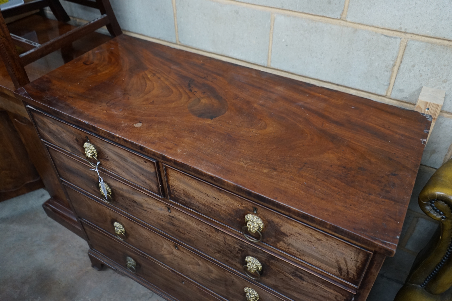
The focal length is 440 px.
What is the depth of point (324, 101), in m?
1.124
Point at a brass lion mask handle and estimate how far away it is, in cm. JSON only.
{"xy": [253, 227], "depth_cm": 97.3}
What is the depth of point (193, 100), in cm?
112.8
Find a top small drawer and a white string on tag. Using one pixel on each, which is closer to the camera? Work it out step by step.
Top small drawer: at (273, 227), depth: about 95.4 cm
White string on tag: at (100, 179), depth: about 120.8 cm
Depths: 95.4 < 120.8
Closer: top small drawer
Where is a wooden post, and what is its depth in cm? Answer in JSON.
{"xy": [430, 104], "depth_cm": 106.2}
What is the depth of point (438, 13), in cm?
100.1
